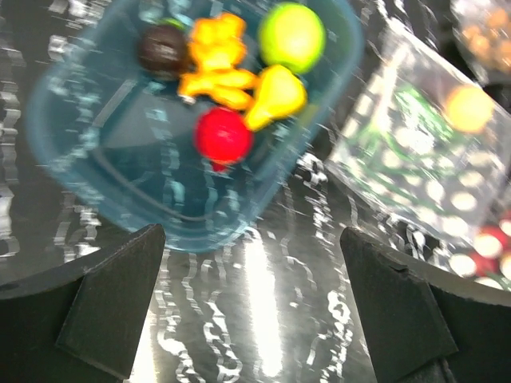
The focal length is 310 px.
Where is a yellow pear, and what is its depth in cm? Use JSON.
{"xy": [279, 93], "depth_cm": 37.5}
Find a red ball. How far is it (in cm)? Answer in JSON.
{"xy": [224, 140], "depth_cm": 34.9}
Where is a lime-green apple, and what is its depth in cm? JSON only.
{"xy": [291, 31], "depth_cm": 36.7}
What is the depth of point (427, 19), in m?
0.500
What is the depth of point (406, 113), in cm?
45.4
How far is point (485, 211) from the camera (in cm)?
46.7
